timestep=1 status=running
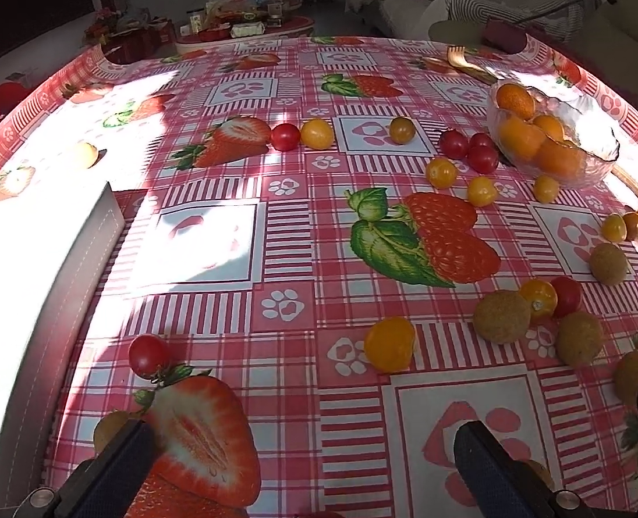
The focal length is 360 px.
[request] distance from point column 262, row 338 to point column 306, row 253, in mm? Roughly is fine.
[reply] Roughly 54 millimetres.
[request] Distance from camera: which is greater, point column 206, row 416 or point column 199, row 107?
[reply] Point column 199, row 107.
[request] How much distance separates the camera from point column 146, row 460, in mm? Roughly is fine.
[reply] Roughly 88 millimetres.
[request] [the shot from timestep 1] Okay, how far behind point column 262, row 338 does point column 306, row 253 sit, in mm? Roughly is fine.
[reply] Roughly 35 millimetres.
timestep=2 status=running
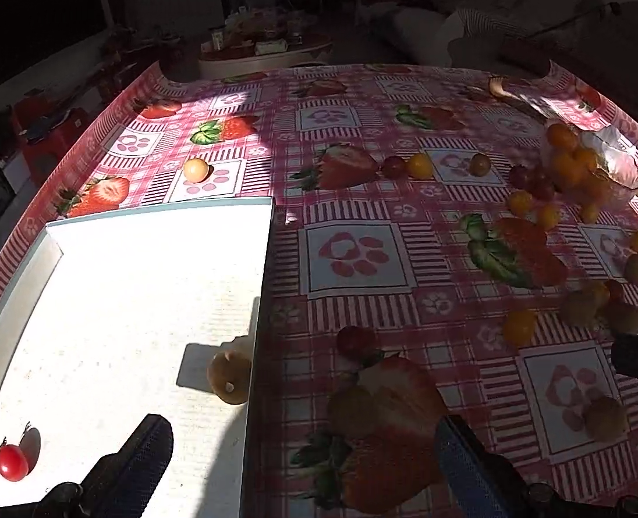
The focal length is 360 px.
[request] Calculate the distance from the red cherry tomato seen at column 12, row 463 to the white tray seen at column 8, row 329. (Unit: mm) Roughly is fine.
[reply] Roughly 113 millimetres.
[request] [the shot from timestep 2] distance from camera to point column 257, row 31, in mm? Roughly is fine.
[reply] Roughly 1650 millimetres.
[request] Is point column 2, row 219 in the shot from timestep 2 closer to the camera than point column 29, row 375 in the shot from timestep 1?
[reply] No.
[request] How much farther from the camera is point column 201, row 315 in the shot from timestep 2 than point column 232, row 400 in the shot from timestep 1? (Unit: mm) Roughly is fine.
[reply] 80 millimetres.
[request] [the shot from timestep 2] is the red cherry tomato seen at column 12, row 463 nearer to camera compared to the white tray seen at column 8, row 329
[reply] Yes.
